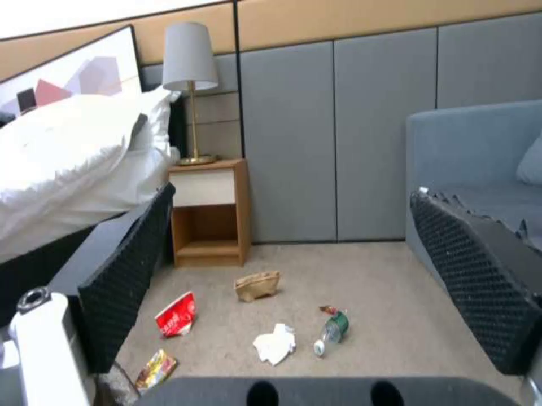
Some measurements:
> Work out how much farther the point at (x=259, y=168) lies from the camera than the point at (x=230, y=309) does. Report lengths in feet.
The point at (x=259, y=168) is more remote from the camera than the point at (x=230, y=309) by 1.9 feet.
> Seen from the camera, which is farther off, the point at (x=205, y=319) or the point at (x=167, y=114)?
Between the point at (x=205, y=319) and the point at (x=167, y=114), the more distant from the lens is the point at (x=167, y=114).
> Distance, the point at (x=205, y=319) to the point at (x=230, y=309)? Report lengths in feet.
The straight-line distance between the point at (x=205, y=319) and the point at (x=230, y=309) is 0.3 feet.
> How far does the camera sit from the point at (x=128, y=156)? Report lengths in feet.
The distance from the camera to the point at (x=128, y=156) is 4.0 feet.
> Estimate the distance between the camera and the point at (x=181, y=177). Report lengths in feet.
The distance between the lens and the point at (x=181, y=177) is 4.8 feet.
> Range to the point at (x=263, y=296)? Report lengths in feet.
The depth of the point at (x=263, y=296) is 3.9 feet.
